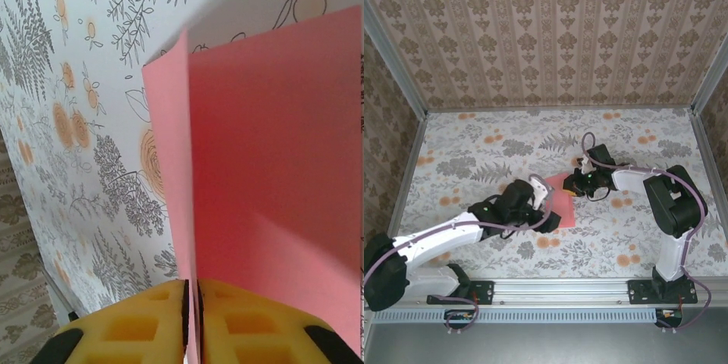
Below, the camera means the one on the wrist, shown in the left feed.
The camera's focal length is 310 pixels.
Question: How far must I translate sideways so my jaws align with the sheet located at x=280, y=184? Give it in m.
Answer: The arm's lateral step to align the jaws with the sheet located at x=280, y=184 is 0.029 meters to the right.

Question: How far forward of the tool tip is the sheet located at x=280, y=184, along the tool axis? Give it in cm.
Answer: Measured along the approach axis, the fingertips are short of the sheet located at x=280, y=184 by 2.0 centimeters.

